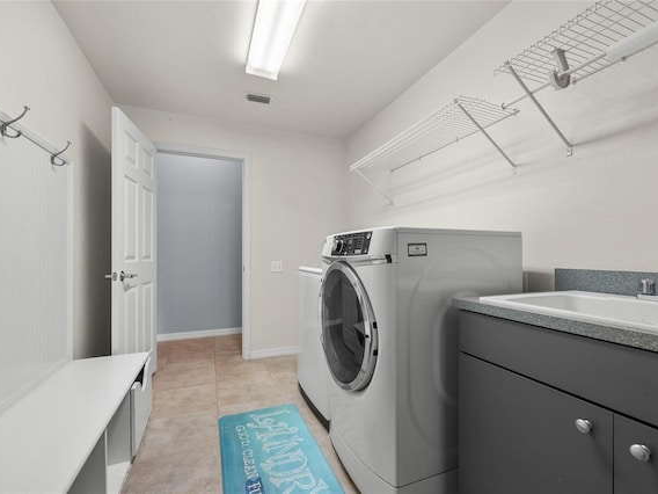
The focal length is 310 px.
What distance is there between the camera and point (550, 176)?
1467 millimetres

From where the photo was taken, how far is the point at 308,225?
3.47m

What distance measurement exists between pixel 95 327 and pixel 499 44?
3.13m

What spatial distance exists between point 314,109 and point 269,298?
6.24ft

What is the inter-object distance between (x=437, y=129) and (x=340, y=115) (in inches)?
49.0

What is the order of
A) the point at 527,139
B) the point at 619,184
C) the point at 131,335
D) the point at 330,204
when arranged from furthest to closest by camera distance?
the point at 330,204 > the point at 131,335 > the point at 527,139 > the point at 619,184

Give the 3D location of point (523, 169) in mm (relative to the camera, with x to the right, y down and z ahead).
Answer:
(1004, -398, 1597)

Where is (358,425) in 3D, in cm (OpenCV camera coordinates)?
(13, 79, 138)

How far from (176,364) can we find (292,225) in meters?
1.75

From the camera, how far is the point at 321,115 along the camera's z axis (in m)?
3.01

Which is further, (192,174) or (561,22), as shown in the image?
(192,174)

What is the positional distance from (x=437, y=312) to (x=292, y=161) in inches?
101

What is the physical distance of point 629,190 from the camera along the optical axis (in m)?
1.19

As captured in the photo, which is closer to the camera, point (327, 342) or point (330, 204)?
point (327, 342)

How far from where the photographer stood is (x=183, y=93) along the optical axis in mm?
2622

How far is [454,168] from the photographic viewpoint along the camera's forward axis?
204cm

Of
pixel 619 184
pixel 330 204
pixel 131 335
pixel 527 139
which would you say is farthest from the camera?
pixel 330 204

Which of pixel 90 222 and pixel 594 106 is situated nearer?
pixel 594 106

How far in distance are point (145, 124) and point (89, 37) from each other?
100 cm

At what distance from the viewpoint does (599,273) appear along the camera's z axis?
4.13ft

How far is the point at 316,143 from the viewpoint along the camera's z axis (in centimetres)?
352

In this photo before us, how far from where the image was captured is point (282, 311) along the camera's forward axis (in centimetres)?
332

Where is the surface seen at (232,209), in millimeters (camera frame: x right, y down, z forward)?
(-1285, -504, 4223)
